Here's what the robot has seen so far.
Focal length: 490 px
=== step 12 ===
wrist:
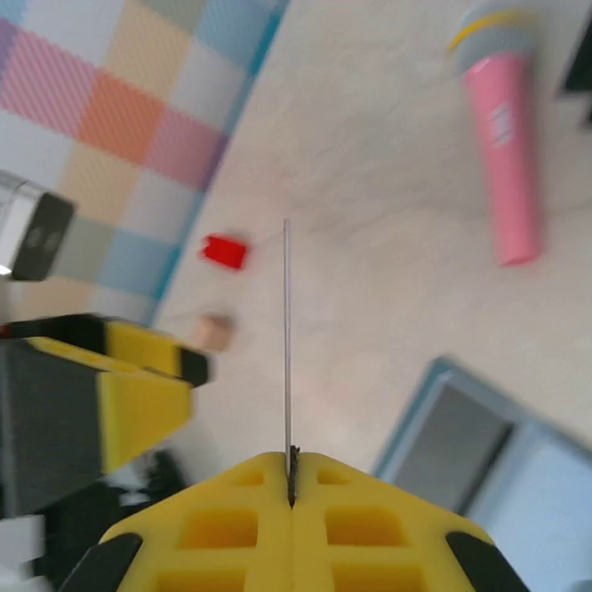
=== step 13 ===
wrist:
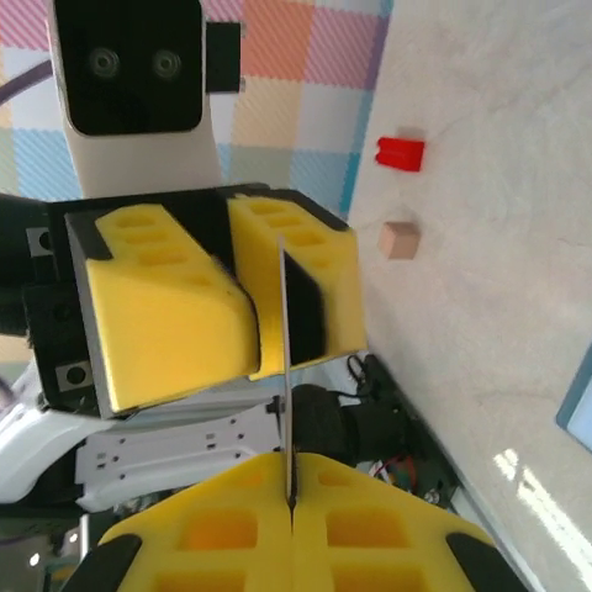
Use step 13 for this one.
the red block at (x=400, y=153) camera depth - 50.4 cm
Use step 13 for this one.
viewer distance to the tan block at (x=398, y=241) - 50.3 cm
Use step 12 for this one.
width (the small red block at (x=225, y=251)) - 3.5 cm
